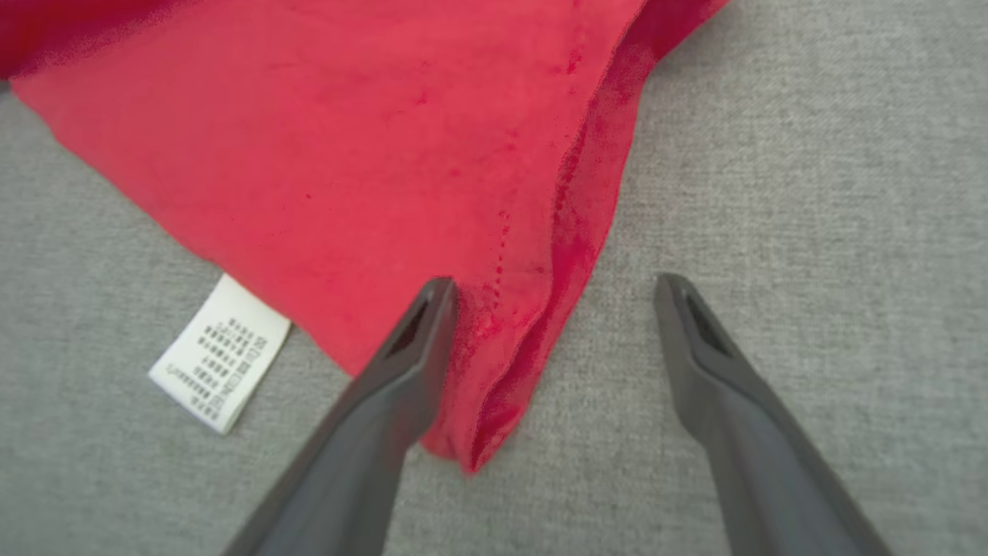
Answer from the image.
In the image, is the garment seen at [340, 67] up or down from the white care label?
up
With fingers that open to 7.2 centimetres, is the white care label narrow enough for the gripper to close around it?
yes
